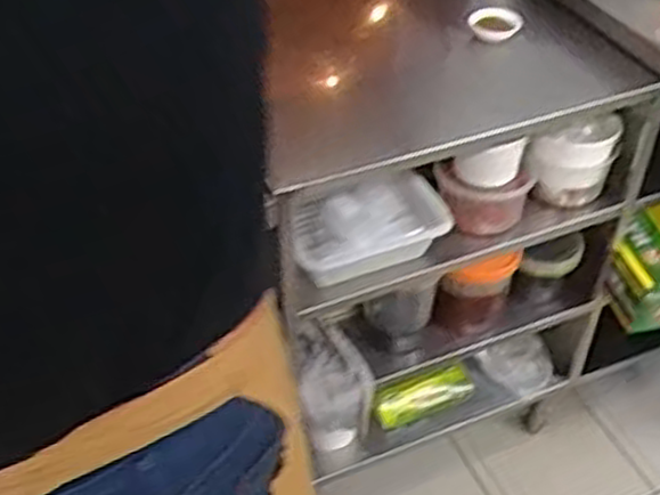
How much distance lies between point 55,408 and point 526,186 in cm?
78.4

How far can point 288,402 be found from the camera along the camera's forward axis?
808mm

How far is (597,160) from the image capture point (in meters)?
1.287

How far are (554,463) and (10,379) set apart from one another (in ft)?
4.318

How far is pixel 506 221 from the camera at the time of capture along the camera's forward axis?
1.286 metres

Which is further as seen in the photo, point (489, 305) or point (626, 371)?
point (626, 371)

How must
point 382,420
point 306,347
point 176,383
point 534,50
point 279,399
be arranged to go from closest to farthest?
1. point 176,383
2. point 279,399
3. point 534,50
4. point 306,347
5. point 382,420

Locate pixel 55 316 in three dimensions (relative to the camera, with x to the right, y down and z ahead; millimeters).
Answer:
(-204, 51, 624)

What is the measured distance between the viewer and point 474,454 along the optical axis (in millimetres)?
1686

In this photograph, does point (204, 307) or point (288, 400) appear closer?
point (204, 307)

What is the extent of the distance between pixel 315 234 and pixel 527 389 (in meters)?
0.645

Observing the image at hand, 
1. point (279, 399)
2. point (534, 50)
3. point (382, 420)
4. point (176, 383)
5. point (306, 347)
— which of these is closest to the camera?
point (176, 383)

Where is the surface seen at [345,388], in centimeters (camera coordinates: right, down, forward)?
(2.5, 22.2, 133.6)

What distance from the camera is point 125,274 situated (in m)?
0.607

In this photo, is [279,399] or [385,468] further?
[385,468]

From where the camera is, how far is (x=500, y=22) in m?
1.272

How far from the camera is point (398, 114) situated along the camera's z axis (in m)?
1.354

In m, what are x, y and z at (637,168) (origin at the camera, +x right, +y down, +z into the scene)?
(0.472, -0.122, 1.305)

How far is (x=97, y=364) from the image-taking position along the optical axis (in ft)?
2.220

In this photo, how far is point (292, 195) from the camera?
1023 millimetres

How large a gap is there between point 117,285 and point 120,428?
10.2 cm

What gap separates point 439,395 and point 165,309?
3.452ft

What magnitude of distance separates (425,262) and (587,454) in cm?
74.2
